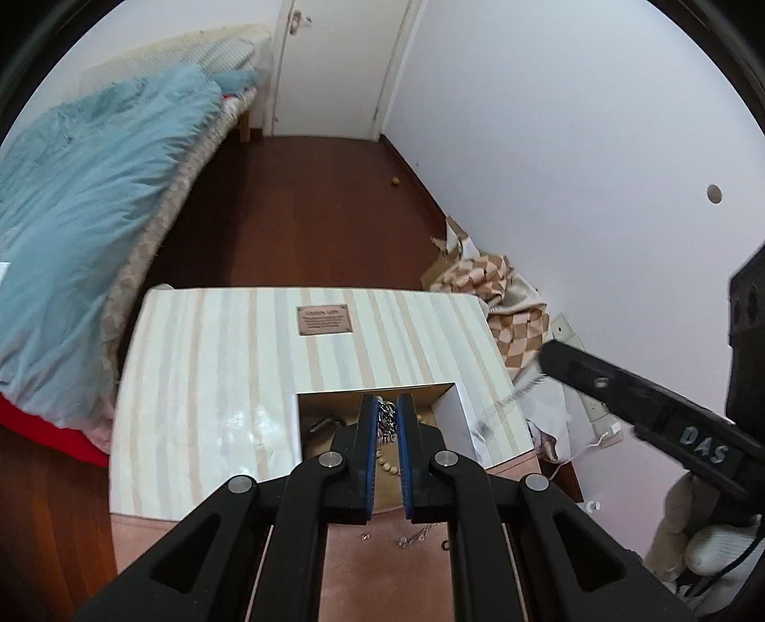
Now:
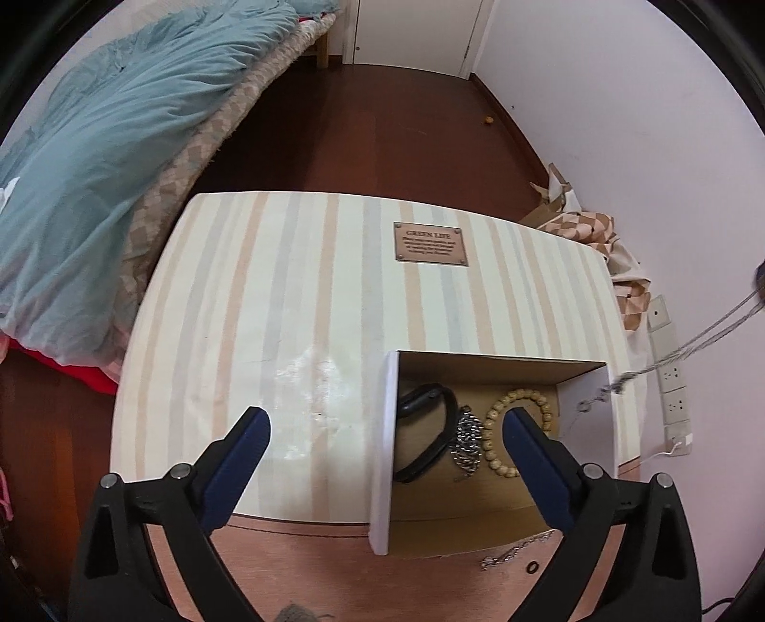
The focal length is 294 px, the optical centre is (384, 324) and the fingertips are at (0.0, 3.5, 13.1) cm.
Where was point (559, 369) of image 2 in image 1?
[422, 393]
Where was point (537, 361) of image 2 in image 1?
[401, 389]
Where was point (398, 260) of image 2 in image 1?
[301, 335]
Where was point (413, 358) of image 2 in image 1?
[310, 398]
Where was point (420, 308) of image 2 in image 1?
[319, 366]
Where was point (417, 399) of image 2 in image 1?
[318, 425]
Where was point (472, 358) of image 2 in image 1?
[352, 393]
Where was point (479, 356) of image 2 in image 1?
[357, 391]
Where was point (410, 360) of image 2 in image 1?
[309, 400]
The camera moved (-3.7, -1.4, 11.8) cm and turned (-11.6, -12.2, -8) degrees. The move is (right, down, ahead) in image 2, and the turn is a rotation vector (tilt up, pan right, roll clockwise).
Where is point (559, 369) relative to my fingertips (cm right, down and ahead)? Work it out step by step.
Match in image 1: (422, 393)
Lens distortion: too large to triangulate
Estimated depth ≈ 19.7 cm
Right of the camera ≈ 13.5 cm
Down from the camera ≈ 3.5 cm
From the fingertips = (right, down, depth) - fingertips = (13.5, 3.5, 19.7) - (0.0, 3.5, 13.1) = (13.5, 0.0, 6.6) cm
Between the fingers? no
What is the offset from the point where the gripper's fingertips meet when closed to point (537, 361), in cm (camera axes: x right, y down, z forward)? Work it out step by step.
Match in image 1: (401, 389)
Lens distortion: too large to triangulate
Estimated depth ≈ 17.8 cm
Right of the camera ≈ 10.3 cm
Down from the camera ≈ 2.5 cm
From the fingertips = (right, down, depth) - fingertips = (10.3, 2.5, 17.8) - (0.0, 3.5, 13.1) = (10.3, -1.0, 4.7) cm
Between the fingers? no
